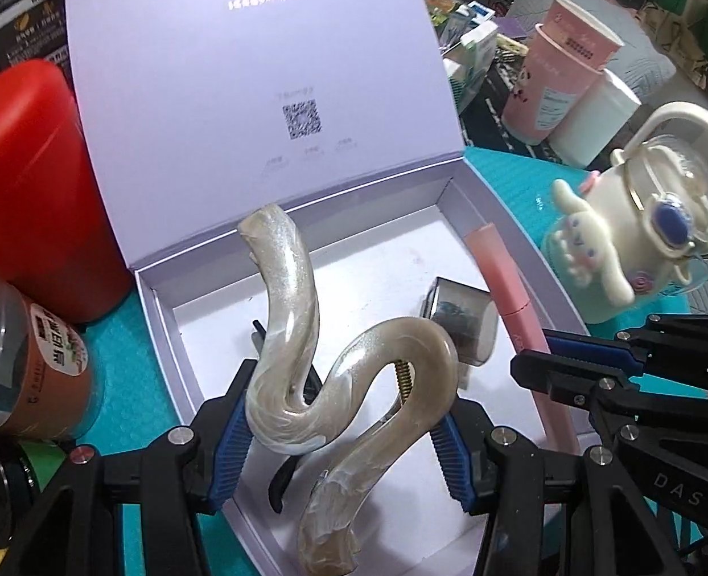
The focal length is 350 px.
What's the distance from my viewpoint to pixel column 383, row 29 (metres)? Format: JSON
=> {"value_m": 0.171}
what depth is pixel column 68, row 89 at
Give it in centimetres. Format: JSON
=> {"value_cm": 10.7}
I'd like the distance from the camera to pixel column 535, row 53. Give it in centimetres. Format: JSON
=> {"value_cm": 26.0}
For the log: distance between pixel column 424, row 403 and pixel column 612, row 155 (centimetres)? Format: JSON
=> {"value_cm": 23.6}
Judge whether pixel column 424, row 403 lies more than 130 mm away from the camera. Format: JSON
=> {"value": false}
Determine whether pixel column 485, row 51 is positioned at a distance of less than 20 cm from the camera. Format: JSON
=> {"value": false}
